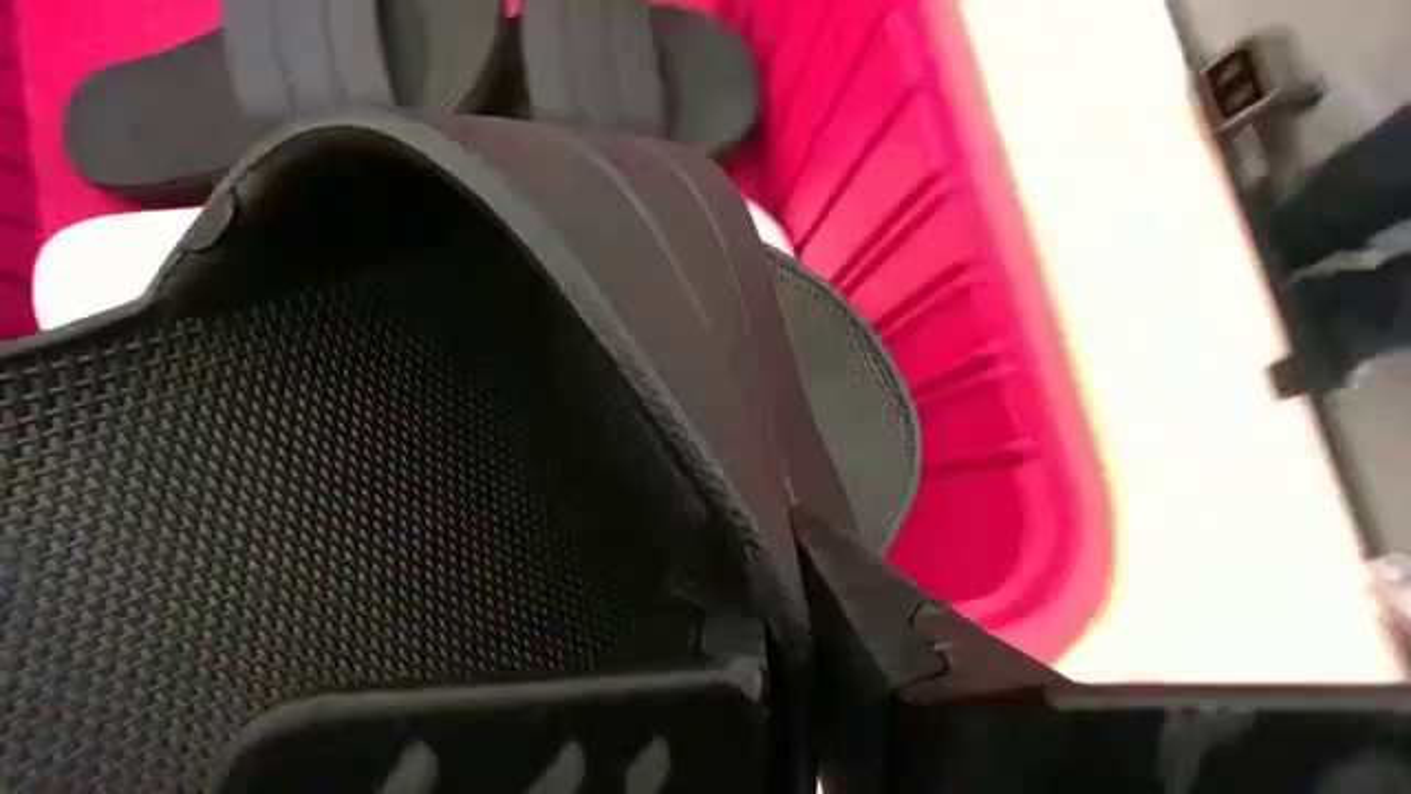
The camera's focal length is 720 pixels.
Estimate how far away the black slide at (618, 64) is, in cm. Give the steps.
Real size ≈ 12.4 cm
Edges: (520, 44), (757, 94)
Size in pixels = √((757 - 520)² + (94 - 44)²) = 242 px
Depth = focal length · real size / size in pixels = 720 · 12.4 / 242 = 36.9 cm
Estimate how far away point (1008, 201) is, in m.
0.24
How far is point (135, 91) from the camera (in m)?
0.36
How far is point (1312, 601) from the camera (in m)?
0.43
